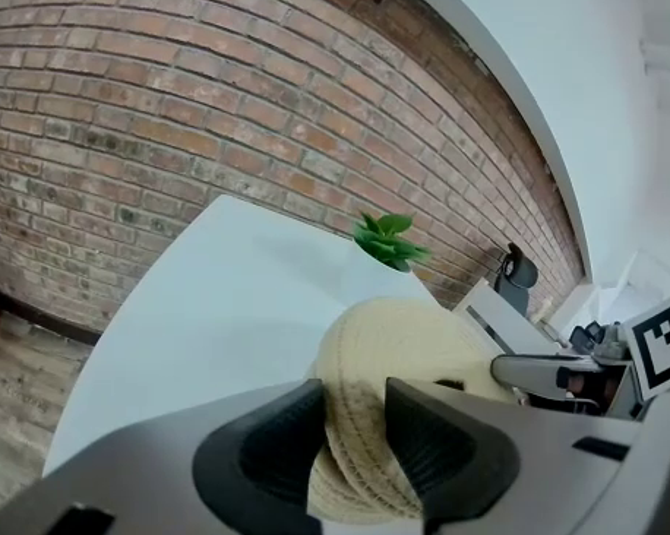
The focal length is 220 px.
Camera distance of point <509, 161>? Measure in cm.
~65.8 cm
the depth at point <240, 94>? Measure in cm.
~41.7 cm
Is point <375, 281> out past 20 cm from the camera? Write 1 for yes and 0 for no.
1
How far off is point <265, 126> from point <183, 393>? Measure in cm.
~54.4 cm
